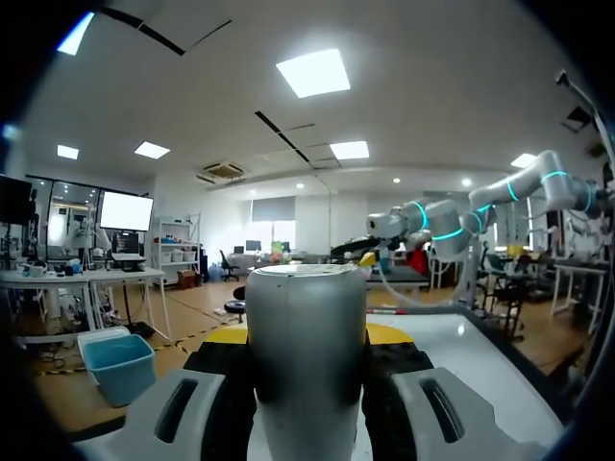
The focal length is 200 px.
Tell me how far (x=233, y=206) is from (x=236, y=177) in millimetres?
1369

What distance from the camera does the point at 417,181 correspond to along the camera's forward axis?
4156 mm

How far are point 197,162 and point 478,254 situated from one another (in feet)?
15.600

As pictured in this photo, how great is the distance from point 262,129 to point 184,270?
3.565 meters

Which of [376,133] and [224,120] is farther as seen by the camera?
[376,133]

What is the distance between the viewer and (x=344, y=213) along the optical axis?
195.12 inches

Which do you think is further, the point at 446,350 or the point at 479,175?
the point at 479,175

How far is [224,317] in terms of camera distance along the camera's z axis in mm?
2468

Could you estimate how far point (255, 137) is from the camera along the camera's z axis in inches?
108.41

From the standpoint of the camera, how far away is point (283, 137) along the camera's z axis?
281.2 centimetres

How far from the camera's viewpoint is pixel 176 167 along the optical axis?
3.417 m

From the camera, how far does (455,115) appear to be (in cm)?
176.7

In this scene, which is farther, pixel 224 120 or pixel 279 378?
pixel 224 120

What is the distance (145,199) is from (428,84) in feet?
10.423

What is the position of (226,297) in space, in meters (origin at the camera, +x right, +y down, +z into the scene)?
(-1.620, 1.123, 3.480)

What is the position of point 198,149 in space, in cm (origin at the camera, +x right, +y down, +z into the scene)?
(-196.0, -152.4, 286.8)

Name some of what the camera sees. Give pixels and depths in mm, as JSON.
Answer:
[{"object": "probe", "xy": [306, 347], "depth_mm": 66}]

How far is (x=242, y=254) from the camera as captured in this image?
5.440 m
